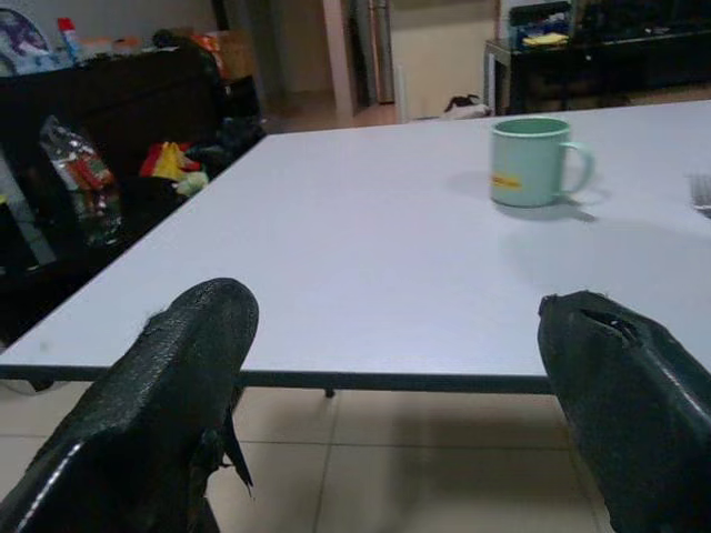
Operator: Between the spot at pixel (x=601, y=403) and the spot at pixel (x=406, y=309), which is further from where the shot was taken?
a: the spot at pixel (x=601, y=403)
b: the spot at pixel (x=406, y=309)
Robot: b: the spot at pixel (x=406, y=309)
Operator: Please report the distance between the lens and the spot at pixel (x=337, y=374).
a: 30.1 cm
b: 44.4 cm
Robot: a: 30.1 cm
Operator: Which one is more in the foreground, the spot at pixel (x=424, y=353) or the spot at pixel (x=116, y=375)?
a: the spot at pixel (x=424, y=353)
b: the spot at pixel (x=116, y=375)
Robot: b: the spot at pixel (x=116, y=375)
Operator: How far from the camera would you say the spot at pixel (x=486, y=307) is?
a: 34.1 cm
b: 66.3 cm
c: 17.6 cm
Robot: a: 34.1 cm
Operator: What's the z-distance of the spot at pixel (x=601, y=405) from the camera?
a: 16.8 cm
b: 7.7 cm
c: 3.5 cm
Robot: b: 7.7 cm
